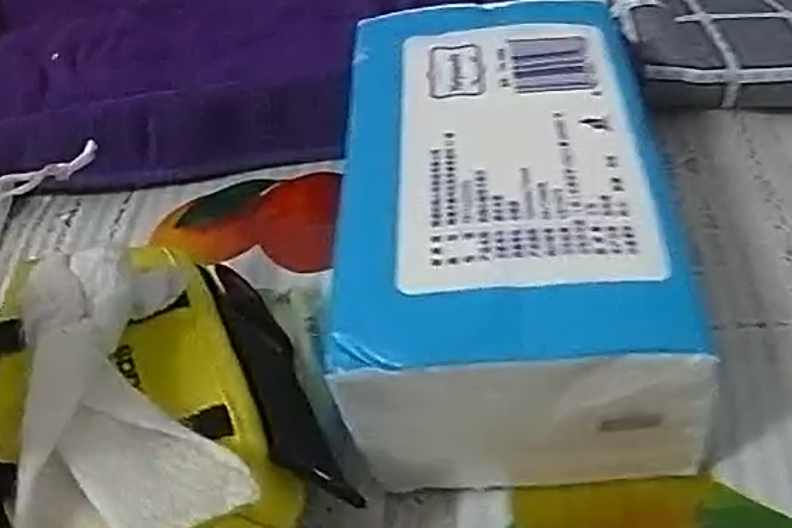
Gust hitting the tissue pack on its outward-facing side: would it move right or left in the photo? left
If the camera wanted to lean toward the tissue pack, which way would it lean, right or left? right
